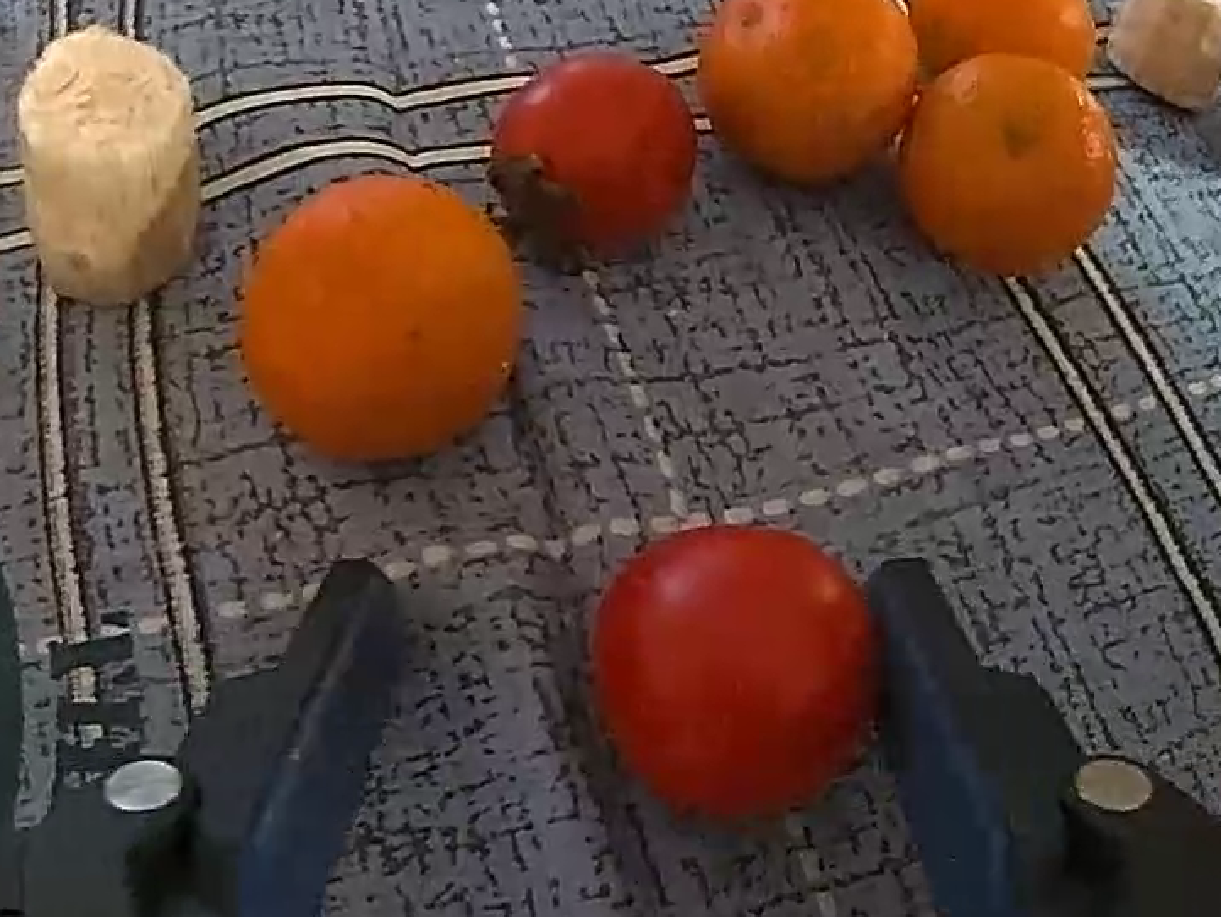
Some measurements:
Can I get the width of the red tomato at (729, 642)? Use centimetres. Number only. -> 2.9
